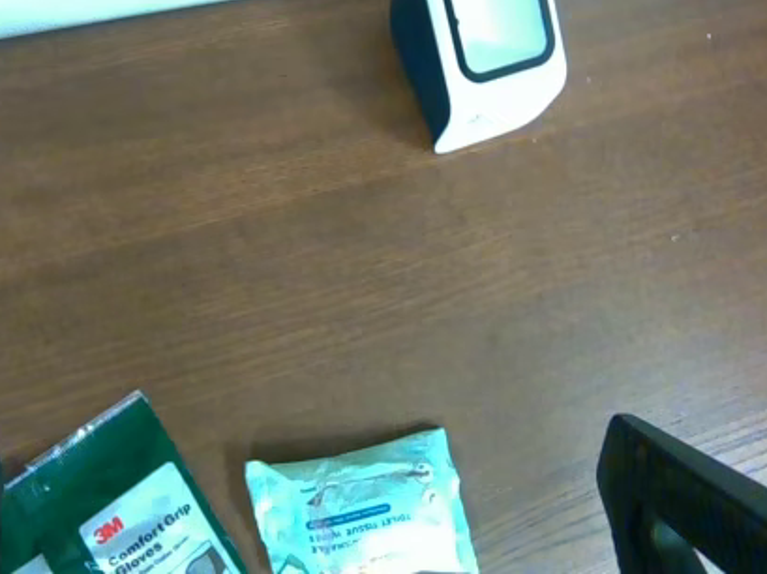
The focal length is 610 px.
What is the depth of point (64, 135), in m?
0.38
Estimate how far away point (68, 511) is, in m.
0.33
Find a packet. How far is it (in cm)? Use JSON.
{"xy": [359, 511], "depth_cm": 34.0}
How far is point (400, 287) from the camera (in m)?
0.41
